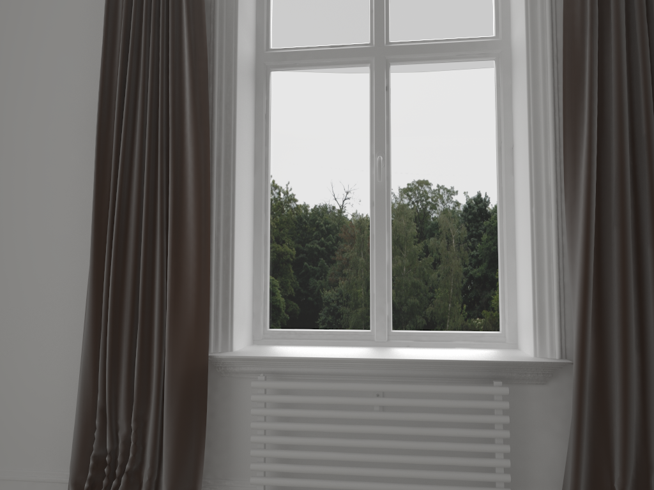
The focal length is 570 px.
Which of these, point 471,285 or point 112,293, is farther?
point 471,285

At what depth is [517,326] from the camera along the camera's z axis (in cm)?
231

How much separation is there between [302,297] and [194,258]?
600 millimetres

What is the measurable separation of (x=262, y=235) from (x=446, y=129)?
92 cm

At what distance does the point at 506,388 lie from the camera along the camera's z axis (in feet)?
6.22

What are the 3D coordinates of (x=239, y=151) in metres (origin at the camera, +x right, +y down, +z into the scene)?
(-0.35, -0.38, 2.28)

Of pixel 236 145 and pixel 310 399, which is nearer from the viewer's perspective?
pixel 310 399

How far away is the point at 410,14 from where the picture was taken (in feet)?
8.24

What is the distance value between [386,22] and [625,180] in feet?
4.08

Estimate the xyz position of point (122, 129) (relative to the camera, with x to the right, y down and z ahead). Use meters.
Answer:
(-0.77, -0.43, 2.12)

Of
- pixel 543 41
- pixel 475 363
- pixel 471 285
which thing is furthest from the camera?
pixel 471 285

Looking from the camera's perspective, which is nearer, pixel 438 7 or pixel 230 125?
pixel 230 125

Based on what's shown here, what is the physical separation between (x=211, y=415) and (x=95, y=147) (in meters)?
1.11

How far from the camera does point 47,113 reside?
232cm

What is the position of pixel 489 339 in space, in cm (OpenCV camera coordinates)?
(67, 39, 235)

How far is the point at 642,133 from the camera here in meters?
1.88

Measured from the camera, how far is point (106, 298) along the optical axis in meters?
2.09

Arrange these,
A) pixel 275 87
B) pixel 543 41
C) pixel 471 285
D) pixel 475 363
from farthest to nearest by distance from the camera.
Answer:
1. pixel 275 87
2. pixel 471 285
3. pixel 543 41
4. pixel 475 363

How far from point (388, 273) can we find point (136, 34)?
138cm

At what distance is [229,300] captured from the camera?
2.18 m

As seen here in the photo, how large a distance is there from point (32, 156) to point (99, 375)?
3.10 feet

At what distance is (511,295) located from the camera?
7.65 feet

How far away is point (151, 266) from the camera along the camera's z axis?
81.8 inches
